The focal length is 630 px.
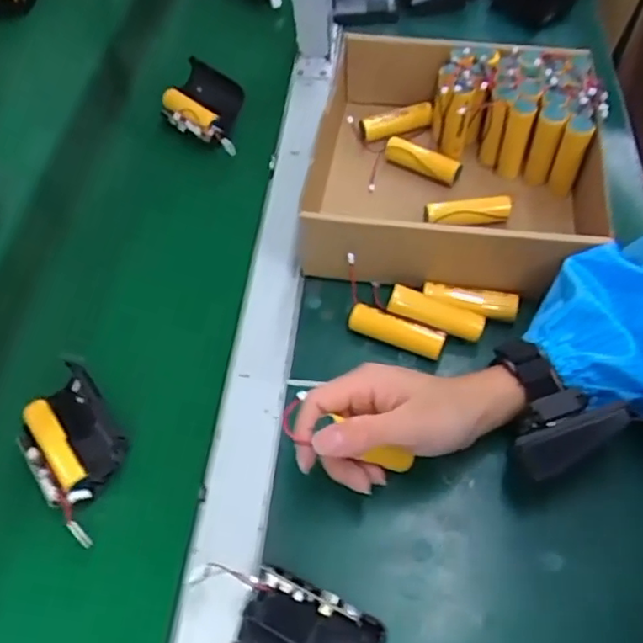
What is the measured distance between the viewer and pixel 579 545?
0.392 metres

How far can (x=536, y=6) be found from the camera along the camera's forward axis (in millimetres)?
739

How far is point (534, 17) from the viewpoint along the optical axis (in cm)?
74.5

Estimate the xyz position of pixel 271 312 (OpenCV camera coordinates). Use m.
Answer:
(-0.040, -0.007, 0.499)

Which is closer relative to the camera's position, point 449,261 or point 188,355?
point 449,261

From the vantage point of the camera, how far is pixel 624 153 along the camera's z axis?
618mm

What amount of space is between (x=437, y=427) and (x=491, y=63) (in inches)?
14.05

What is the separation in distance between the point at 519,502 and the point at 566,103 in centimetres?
32.6

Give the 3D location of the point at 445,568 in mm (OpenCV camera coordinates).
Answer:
(77, 153, 388)

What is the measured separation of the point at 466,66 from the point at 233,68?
1.643ft

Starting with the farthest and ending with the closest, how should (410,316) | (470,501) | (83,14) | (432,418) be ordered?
(83,14), (410,316), (470,501), (432,418)

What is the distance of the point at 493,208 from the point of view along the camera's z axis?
1.755 ft

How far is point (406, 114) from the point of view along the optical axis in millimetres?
599

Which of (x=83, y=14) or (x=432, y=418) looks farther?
(x=83, y=14)

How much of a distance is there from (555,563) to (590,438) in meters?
0.082

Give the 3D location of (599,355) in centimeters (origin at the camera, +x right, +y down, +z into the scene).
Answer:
(17.4, 2.1, 39.2)

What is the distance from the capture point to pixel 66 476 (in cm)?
40.9

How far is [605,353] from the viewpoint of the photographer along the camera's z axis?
391 mm

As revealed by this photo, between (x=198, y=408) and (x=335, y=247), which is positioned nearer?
(x=335, y=247)

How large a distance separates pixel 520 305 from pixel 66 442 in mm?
346

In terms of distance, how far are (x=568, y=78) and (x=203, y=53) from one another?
0.601 metres

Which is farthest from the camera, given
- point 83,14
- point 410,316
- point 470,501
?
point 83,14

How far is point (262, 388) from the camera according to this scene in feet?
1.512
